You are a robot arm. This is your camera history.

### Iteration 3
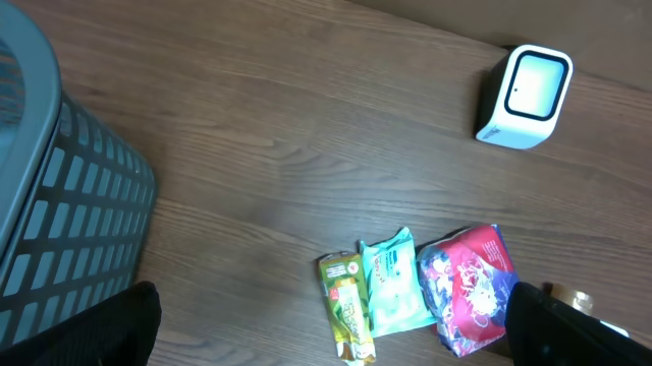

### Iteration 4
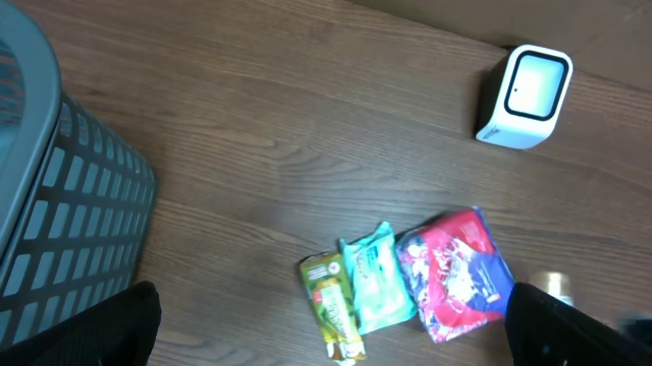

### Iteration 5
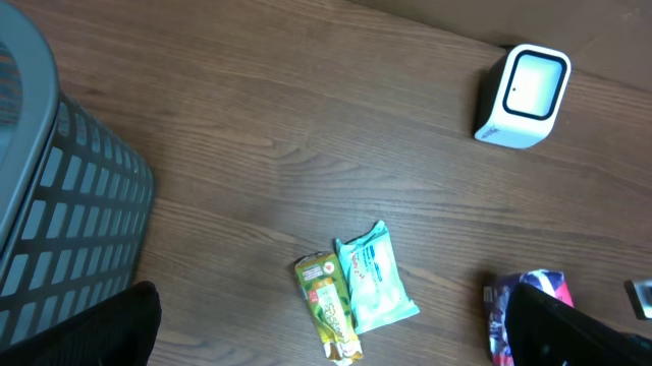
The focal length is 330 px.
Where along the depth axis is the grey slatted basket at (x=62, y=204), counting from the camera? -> Estimated at 23.8 cm.
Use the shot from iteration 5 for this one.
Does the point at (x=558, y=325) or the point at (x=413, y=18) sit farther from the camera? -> The point at (x=413, y=18) is farther.
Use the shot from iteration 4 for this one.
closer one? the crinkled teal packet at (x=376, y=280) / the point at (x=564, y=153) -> It looks like the crinkled teal packet at (x=376, y=280) is nearer.
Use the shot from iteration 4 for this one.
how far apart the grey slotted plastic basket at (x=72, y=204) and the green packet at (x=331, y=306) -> I'd say 28.7 cm.
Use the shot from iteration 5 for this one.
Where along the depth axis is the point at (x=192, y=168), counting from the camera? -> I'd say 46.2 cm.
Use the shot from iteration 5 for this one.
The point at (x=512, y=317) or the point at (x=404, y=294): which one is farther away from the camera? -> The more distant is the point at (x=404, y=294).
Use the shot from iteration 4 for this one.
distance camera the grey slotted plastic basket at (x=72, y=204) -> 24.7 cm or so.
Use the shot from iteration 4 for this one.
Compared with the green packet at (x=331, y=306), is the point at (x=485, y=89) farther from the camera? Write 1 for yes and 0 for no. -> 1
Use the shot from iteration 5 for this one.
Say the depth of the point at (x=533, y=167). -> 50.5 cm or so.
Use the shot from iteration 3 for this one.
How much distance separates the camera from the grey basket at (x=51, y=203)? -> Somewhere near 22.4 cm.
